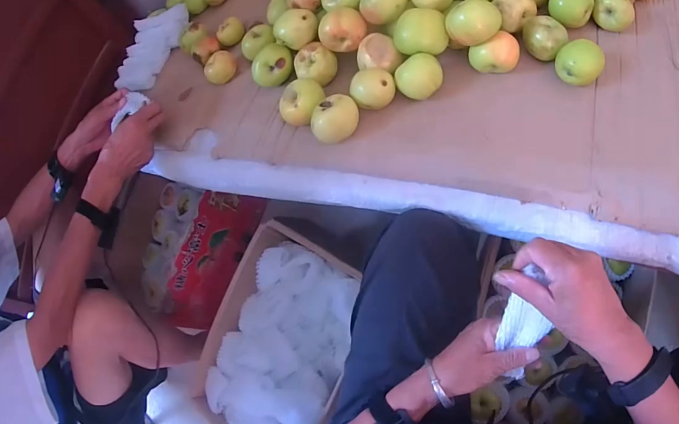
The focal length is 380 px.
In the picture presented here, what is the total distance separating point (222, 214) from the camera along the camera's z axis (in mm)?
876

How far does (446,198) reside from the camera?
420 mm

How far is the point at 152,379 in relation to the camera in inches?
26.74

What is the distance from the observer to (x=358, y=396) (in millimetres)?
386

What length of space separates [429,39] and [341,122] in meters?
0.148

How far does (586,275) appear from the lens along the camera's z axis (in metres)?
0.243

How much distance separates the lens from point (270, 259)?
2.283ft

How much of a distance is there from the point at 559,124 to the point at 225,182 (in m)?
0.468

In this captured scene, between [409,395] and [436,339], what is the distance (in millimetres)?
68

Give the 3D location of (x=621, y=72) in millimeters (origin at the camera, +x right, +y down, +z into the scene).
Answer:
(366, -208, 394)

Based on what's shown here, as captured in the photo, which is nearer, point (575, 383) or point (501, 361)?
point (575, 383)

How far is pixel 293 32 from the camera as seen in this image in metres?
0.509

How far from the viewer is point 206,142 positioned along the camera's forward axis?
598mm

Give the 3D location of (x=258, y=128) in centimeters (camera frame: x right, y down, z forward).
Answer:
(-12.6, -12.2, 55.6)

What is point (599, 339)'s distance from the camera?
239mm

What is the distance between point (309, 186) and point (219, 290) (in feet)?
1.674

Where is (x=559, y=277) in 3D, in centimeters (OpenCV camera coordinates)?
(16.6, 5.0, 25.3)

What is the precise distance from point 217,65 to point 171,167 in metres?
0.183

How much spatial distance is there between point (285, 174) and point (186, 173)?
203mm
